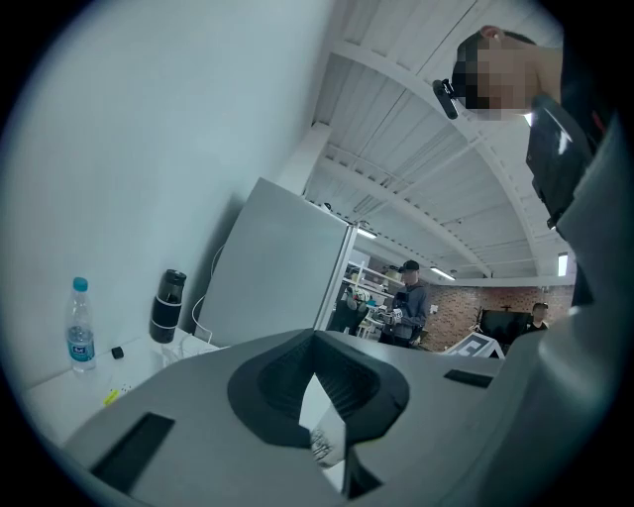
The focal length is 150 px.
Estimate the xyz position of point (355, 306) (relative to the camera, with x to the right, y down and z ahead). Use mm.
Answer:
(522, 749, 1985)

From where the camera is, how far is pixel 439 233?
8.052 ft

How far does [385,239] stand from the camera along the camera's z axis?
3.892 metres

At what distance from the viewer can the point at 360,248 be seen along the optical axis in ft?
13.027

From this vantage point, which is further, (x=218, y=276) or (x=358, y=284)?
(x=358, y=284)

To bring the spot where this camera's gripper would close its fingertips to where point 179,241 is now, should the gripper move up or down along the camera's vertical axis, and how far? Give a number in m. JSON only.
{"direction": "up", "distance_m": 0.093}

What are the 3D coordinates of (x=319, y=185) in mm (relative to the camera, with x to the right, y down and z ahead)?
(36, -1361, 2865)

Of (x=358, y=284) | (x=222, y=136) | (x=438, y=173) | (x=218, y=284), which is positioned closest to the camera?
(x=222, y=136)

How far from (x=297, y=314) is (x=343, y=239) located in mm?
424

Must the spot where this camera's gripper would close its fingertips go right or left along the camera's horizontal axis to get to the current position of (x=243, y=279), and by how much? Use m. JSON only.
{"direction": "left", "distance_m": 0.307}

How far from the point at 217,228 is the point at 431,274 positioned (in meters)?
5.700

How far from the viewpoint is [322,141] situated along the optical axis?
1.471 m

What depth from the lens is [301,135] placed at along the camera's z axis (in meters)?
1.288

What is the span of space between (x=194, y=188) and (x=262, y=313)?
1.734 ft

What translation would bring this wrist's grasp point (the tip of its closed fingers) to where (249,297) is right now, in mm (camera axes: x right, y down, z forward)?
(-287, 129, 454)

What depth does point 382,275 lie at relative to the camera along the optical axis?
3656mm

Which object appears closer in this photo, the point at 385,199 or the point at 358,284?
the point at 385,199

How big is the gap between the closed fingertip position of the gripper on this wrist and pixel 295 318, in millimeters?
586

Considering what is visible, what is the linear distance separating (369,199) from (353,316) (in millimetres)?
2117

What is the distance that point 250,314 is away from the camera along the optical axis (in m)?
0.561

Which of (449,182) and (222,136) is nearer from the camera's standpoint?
(222,136)

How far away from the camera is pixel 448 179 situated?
1529 mm

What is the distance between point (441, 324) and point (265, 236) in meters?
5.890

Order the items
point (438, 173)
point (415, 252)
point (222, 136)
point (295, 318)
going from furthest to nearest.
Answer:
point (415, 252)
point (438, 173)
point (295, 318)
point (222, 136)

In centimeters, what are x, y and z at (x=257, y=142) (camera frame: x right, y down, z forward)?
(-30.5, -55.9, 62.1)

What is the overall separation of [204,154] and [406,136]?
76.67 inches

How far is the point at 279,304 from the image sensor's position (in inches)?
24.05
